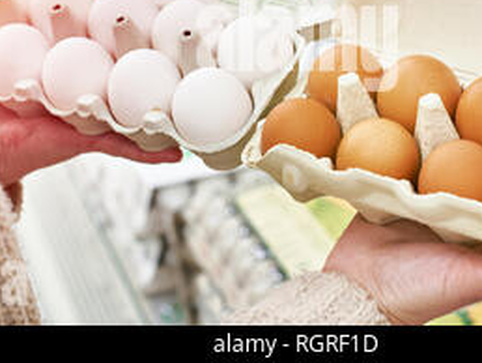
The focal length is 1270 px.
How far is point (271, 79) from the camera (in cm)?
72.2
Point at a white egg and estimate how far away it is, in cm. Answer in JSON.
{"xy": [210, 105], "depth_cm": 69.7}
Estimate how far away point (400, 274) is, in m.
0.642
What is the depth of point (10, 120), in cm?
75.0
